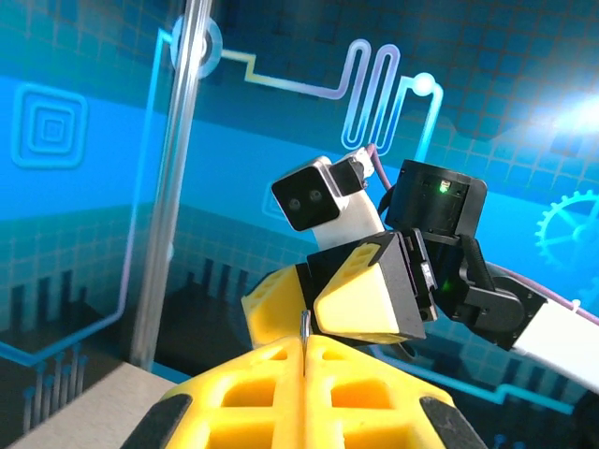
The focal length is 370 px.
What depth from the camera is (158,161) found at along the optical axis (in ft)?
2.539

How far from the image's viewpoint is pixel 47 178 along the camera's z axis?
1.772 feet

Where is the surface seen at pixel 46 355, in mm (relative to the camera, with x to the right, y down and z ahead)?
(-443, 231, 631)

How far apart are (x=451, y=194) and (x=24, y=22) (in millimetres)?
542

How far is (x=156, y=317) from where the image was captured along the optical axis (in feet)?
2.876

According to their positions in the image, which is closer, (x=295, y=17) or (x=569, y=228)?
(x=569, y=228)

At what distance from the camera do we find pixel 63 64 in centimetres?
51.2

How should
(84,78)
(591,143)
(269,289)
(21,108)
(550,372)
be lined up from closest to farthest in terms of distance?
(269,289) < (21,108) < (84,78) < (591,143) < (550,372)

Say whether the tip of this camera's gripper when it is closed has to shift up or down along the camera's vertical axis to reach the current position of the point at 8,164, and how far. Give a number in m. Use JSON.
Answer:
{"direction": "up", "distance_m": 0.114}

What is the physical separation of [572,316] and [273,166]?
1.842 feet

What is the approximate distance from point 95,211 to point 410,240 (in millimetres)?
603

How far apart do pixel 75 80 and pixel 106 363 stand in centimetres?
58.8

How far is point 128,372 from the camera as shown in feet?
2.738

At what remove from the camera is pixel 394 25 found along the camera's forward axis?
0.647 m

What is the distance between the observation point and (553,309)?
0.305 metres

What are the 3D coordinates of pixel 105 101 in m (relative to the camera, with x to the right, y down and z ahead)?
(-0.322, -0.203, 0.599)

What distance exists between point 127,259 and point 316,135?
47.3cm

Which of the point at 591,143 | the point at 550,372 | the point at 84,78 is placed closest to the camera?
the point at 84,78

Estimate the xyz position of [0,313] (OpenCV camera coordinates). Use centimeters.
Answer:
(-43.9, 13.2, 52.9)

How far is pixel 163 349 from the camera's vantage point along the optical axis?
899 mm

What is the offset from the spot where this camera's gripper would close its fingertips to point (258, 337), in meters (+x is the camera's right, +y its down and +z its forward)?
(-0.023, 0.026, 0.101)

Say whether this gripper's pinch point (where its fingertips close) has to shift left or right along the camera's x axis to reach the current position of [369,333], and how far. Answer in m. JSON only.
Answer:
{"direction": "right", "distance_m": 0.032}

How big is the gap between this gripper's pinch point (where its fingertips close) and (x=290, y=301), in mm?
133

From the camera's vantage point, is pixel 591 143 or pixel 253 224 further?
pixel 253 224

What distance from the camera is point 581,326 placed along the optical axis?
313mm

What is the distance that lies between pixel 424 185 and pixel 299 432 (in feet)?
0.858

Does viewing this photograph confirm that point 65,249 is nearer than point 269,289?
No
